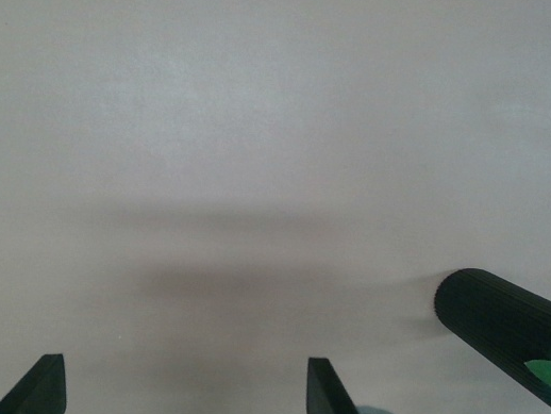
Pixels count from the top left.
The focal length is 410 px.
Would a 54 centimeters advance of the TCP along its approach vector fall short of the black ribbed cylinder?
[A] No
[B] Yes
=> [A]
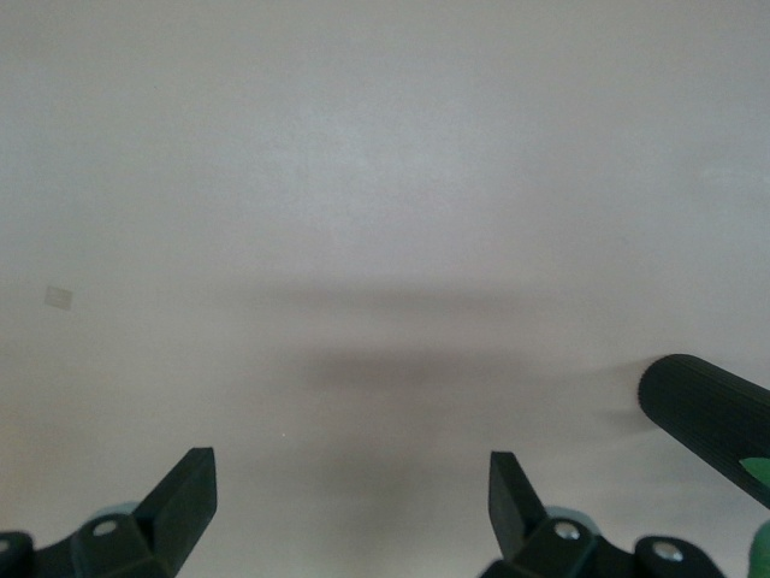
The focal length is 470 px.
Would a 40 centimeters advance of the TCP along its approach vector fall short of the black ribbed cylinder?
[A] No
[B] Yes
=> [A]
